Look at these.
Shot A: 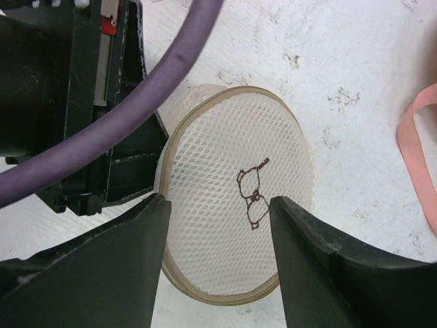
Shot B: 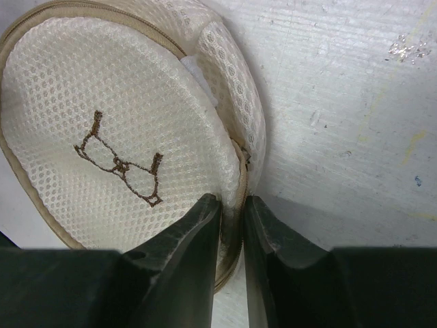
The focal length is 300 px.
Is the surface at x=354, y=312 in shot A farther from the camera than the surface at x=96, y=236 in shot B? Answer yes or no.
no

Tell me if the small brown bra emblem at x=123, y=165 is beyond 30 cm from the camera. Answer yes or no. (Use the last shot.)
no

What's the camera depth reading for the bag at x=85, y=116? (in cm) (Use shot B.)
16.1 cm

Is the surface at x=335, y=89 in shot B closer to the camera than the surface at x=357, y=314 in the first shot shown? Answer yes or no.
no

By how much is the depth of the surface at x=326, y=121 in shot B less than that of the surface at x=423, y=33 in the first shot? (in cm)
20.6 cm

